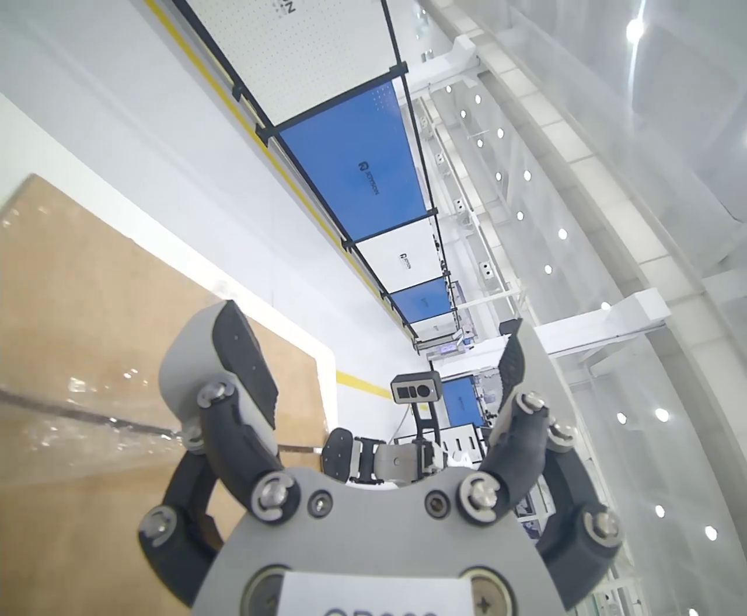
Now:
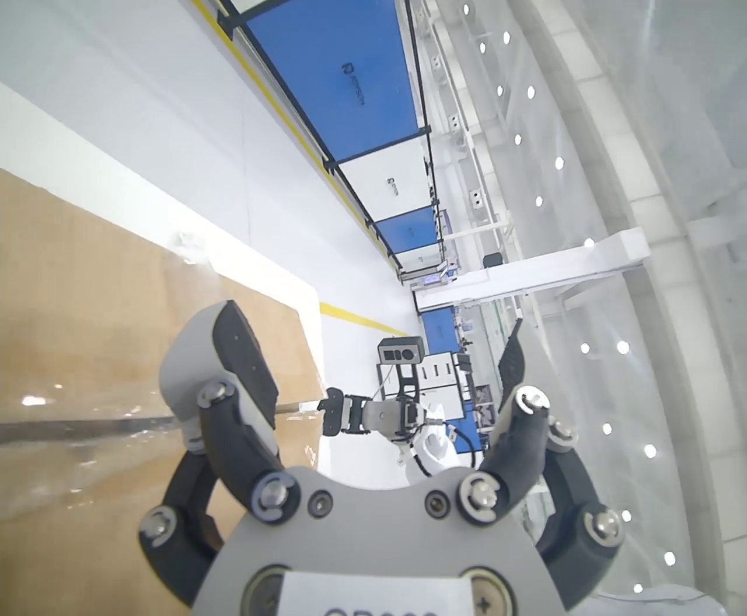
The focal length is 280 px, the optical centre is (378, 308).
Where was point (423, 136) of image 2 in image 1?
[431, 217]
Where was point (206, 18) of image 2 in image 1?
[246, 129]
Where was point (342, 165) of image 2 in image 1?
[358, 244]
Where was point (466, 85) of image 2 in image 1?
[468, 174]
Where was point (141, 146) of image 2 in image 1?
[185, 229]
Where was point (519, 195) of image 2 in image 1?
[528, 264]
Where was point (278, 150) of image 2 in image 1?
[301, 233]
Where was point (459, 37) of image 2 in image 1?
[458, 136]
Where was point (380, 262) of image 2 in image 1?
[396, 331]
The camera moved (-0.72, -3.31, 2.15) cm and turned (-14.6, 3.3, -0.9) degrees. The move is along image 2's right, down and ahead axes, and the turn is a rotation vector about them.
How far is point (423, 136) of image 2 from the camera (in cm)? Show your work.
Match in image 1: (431, 217)
Lens distortion: small
With the camera's turn undone = (431, 217) rotated by (14.6, -3.3, 0.9) degrees = (422, 131)
Shift in y = 131 − 136 = -5 px, too small to triangulate
Depth ≈ 280.9 cm
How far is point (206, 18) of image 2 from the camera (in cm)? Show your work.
Match in image 1: (246, 129)
Lens distortion: too large to triangulate
Depth ≈ 147.7 cm
